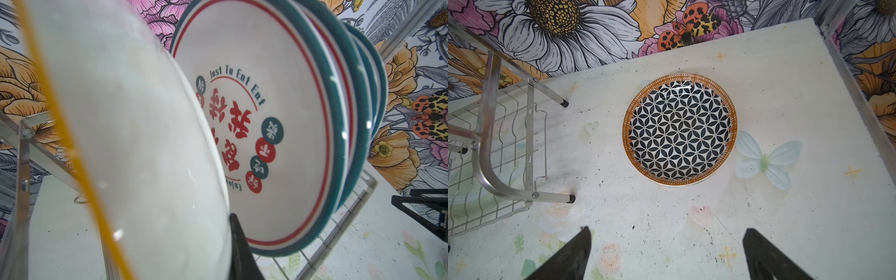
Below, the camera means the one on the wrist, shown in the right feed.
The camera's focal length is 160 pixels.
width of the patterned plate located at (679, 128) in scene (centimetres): 20.1
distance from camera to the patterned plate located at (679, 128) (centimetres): 30.5
